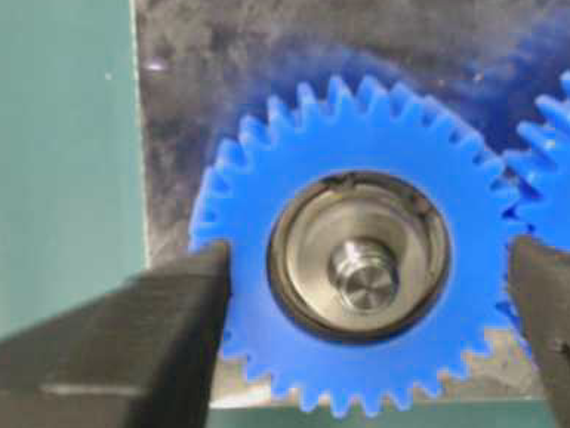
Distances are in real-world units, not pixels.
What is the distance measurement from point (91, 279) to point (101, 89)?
49 mm

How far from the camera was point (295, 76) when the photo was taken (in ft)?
0.696

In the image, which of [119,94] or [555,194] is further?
[119,94]

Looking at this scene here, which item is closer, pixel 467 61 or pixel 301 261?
pixel 301 261

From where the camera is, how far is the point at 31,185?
0.240m

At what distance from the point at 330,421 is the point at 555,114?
0.114 metres

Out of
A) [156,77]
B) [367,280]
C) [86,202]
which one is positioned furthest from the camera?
[86,202]

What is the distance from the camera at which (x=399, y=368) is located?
0.618ft

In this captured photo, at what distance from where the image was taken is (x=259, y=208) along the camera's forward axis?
0.586 feet

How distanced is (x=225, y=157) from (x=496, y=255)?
5.4cm

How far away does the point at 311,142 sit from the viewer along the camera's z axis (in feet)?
0.575

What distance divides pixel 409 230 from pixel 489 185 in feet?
0.055

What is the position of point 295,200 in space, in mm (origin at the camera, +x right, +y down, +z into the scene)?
(2, -2, 180)

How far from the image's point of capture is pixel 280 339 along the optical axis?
0.609ft

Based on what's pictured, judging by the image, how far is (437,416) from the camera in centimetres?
26.2

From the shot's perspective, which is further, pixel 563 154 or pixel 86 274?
pixel 86 274

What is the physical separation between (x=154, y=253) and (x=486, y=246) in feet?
0.262

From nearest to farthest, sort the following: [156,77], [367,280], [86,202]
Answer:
[367,280] < [156,77] < [86,202]

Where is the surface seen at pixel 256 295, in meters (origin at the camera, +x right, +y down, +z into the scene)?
(-0.005, 0.016, 0.183)

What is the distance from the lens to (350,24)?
21.0cm

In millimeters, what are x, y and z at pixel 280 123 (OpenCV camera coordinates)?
(-1, -16, 174)

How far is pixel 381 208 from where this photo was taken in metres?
0.180

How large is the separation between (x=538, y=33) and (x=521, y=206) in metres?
0.051
